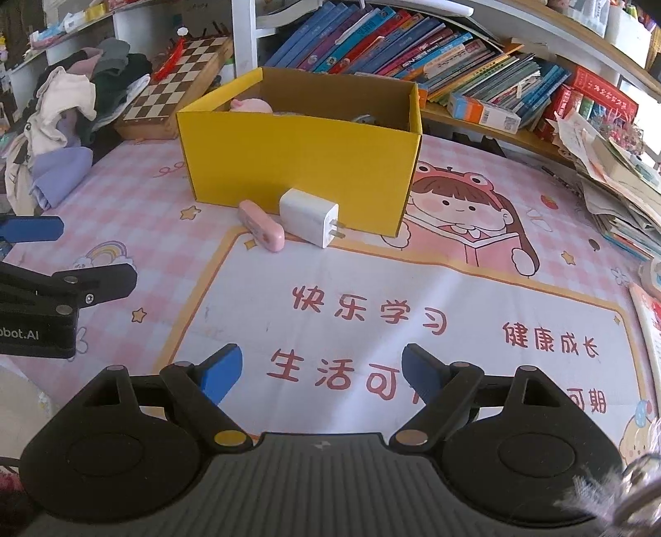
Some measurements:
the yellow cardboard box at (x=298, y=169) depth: 0.279 m
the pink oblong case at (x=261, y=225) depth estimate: 0.287 m
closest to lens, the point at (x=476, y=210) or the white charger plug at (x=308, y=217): the white charger plug at (x=308, y=217)
